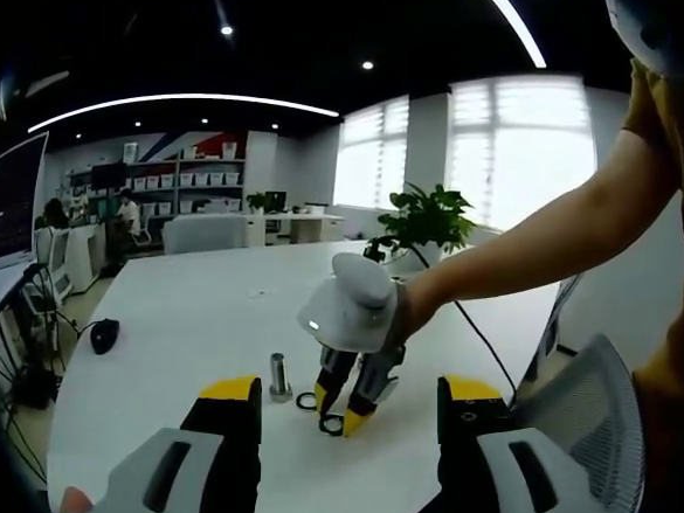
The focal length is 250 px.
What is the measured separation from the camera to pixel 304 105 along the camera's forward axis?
412.9 cm

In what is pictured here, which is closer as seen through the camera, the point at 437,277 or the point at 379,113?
the point at 437,277

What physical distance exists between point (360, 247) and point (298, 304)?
846 millimetres

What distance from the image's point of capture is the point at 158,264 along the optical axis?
798 millimetres

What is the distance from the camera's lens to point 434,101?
260.3 cm

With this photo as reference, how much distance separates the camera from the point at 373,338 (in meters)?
0.184

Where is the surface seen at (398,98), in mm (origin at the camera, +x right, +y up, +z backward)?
(873, 2488, -3239)

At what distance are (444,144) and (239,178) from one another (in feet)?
14.057

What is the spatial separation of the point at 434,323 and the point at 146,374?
1.920ft

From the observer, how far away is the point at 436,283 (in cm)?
23.4

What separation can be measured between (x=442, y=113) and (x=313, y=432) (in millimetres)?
3305

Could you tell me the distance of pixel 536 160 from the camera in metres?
1.740

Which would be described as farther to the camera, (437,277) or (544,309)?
(544,309)

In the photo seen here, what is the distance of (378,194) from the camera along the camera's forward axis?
376.2 cm

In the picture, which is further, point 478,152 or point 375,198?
point 375,198

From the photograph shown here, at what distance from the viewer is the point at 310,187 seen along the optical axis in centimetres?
539.2

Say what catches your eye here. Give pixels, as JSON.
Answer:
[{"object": "mesh chair", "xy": [593, 418]}]

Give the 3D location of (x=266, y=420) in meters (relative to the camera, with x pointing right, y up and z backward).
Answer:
(-0.092, -0.195, -0.239)
